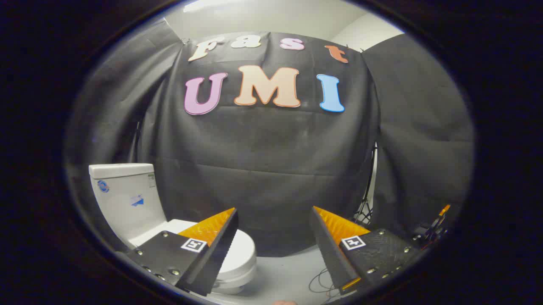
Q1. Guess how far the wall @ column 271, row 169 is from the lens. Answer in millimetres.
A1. Close to 710 mm.

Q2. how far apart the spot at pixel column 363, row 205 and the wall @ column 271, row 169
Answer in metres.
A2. My estimate is 0.740 m.

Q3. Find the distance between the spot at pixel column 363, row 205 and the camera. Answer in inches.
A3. Its depth is about 31.9 in.

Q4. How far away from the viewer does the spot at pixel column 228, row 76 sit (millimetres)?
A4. About 680 mm from the camera.

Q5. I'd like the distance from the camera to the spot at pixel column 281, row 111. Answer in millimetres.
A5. Approximately 707 mm.

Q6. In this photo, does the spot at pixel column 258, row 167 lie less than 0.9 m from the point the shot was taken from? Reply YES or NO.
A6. YES.

